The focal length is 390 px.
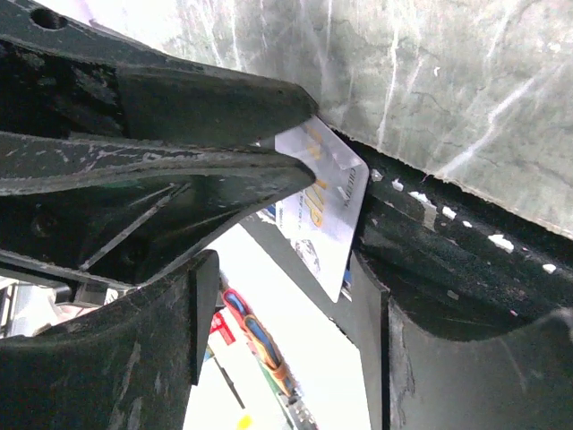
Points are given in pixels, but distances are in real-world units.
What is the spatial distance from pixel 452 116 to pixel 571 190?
0.026m

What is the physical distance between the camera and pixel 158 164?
0.101m

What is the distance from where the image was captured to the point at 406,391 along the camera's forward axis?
7.6 cm

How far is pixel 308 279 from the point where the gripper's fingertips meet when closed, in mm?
64

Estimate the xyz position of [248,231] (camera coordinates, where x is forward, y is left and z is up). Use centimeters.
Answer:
(28.7, 2.8, -1.2)

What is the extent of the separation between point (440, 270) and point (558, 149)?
0.052m

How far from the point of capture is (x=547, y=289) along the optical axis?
0.251 feet

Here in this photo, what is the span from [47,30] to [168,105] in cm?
3.8

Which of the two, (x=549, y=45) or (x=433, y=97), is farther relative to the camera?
(x=433, y=97)

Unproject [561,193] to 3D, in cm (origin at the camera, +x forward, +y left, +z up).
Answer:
(6.5, -4.7, 0.4)

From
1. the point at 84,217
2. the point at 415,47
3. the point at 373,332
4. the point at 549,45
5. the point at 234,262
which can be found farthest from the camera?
the point at 234,262

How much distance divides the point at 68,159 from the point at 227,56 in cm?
9.8

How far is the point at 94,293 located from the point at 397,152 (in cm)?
11.2

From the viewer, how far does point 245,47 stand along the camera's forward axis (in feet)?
0.496

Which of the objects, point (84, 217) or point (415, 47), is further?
point (84, 217)

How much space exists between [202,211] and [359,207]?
0.051m

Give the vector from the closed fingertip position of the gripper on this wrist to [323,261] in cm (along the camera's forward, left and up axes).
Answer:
(2.3, -1.7, -0.2)

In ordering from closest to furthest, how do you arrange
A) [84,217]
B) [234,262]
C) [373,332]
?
[373,332] < [84,217] < [234,262]

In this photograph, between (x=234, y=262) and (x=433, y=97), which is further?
(x=234, y=262)

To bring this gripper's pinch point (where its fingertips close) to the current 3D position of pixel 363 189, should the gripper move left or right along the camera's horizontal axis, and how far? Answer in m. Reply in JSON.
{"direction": "right", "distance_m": 0.025}

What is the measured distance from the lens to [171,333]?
0.098 m

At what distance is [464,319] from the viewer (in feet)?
0.266

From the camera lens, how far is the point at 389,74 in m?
0.088

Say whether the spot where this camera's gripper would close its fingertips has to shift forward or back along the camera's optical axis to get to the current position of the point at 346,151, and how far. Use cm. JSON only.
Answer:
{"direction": "back", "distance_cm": 3.1}

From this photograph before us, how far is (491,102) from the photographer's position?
0.224 feet

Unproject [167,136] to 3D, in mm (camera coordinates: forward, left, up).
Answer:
(137, 41, 27)

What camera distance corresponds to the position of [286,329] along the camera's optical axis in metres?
0.368
